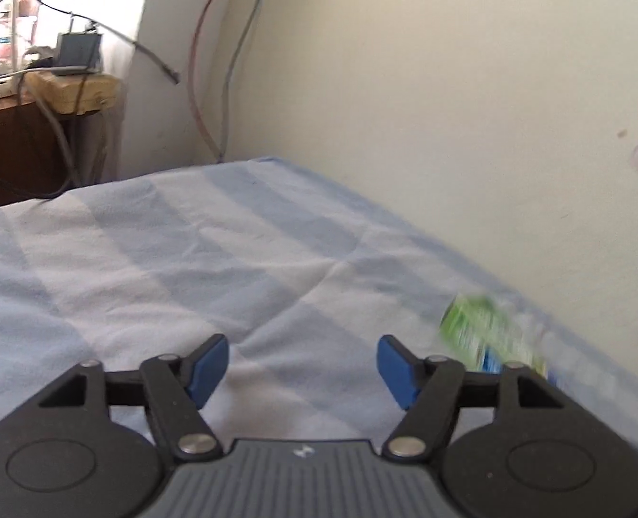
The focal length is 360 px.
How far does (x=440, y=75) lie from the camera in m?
0.343

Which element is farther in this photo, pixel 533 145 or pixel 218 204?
pixel 533 145

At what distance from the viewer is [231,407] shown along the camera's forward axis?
14.5cm

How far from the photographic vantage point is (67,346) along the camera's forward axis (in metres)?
0.133

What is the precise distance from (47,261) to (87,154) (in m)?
0.321

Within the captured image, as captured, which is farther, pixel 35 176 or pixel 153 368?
pixel 35 176

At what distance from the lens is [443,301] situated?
28.6 cm

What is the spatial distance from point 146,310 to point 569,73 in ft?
1.427

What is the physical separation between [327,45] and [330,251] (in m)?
0.278

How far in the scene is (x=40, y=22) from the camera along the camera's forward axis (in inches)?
14.23

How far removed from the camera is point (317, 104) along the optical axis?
1.392 feet

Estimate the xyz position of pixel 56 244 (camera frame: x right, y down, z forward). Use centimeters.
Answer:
(-16.6, -0.9, 18.1)

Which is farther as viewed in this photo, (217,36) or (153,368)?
(217,36)

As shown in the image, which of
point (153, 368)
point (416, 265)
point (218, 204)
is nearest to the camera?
point (153, 368)

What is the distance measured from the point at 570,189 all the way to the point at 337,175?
11.33 inches

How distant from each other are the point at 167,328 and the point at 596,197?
1.376 feet

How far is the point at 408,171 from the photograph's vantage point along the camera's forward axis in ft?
1.322

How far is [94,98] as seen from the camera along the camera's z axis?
314mm

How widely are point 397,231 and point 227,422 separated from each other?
0.939 ft

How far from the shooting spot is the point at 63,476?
42mm

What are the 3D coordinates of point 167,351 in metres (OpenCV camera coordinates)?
(-0.073, 0.045, 0.157)

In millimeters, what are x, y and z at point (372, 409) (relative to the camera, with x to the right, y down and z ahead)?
(28, 77, 170)

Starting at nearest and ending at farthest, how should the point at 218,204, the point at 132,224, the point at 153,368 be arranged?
the point at 153,368
the point at 132,224
the point at 218,204
